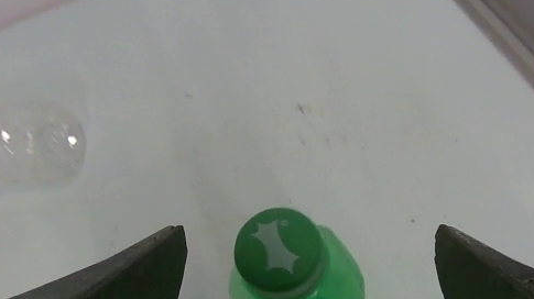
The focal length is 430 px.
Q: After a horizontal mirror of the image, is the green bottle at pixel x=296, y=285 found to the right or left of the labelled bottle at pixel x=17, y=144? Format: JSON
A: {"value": "left"}
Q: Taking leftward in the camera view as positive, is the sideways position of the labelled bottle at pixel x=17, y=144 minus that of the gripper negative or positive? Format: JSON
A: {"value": "positive"}
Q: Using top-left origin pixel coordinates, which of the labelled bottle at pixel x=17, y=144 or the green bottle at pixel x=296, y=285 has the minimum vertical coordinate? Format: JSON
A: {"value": "the labelled bottle"}
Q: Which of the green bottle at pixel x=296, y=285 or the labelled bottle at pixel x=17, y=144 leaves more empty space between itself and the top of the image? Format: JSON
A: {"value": "the green bottle"}
